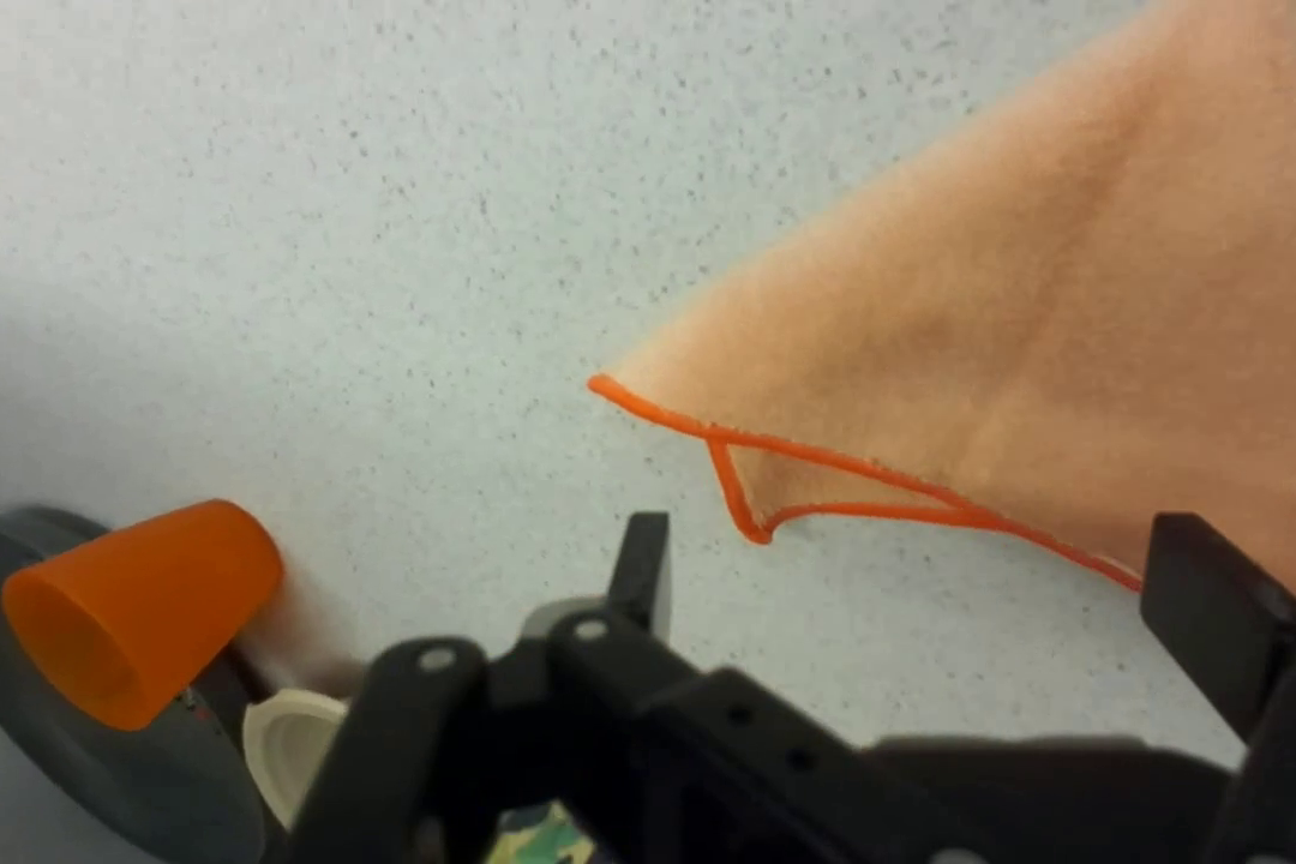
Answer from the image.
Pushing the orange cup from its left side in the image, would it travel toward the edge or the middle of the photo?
The middle.
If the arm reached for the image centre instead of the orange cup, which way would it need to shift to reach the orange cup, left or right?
Left.
